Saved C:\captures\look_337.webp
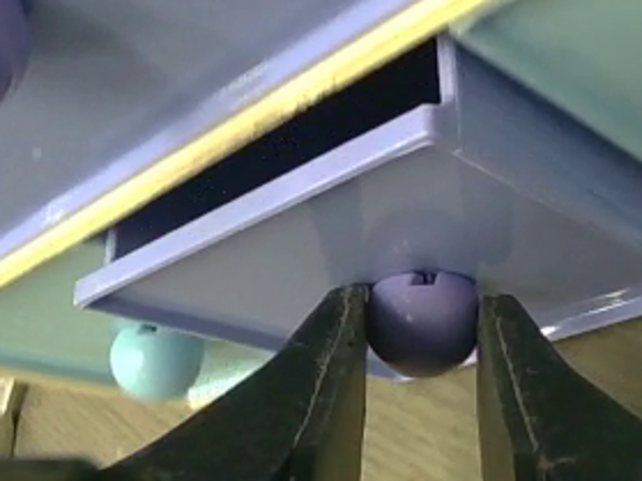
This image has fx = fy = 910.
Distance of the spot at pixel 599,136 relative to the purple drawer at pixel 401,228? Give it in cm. 3.5 centimetres
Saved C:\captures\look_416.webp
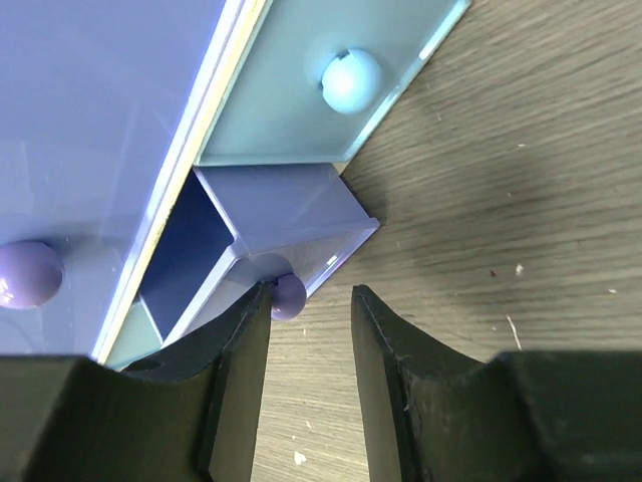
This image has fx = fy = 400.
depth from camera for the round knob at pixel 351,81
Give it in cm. 11.5 centimetres
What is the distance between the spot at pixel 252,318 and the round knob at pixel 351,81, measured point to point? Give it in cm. 7.4 centimetres
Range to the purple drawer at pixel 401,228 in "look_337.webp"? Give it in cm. 12.9 centimetres
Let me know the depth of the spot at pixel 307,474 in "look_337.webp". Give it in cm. 7.8 centimetres
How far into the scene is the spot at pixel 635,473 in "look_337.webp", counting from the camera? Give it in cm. 7.4 centimetres
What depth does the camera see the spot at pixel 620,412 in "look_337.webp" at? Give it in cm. 9.0 centimetres
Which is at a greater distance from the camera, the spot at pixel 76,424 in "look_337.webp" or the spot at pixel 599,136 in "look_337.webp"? The spot at pixel 76,424 in "look_337.webp"
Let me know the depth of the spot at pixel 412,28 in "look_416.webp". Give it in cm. 12.4 centimetres
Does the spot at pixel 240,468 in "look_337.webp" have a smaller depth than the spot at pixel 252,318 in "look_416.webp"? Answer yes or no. Yes
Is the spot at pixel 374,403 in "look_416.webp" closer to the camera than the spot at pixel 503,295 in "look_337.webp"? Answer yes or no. Yes
